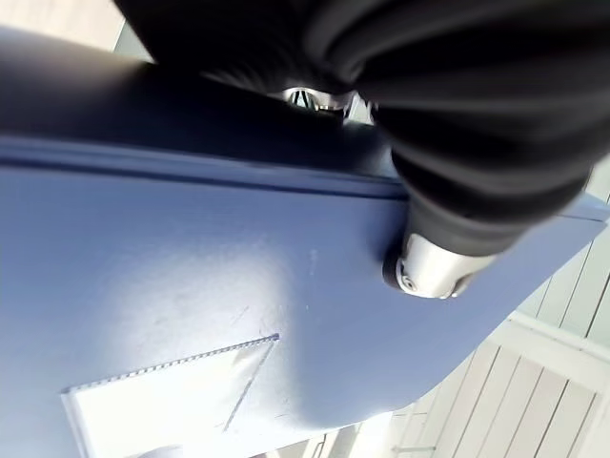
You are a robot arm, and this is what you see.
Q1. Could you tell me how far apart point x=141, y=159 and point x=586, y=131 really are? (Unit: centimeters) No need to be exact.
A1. about 8 cm

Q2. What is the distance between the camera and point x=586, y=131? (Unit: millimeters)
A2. about 46 mm

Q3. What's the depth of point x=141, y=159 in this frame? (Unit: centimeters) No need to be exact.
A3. about 5 cm

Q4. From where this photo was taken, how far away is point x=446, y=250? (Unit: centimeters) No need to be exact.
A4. about 8 cm

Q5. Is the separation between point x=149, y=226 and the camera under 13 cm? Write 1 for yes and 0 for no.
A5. 1

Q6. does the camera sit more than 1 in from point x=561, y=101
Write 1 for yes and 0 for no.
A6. 1

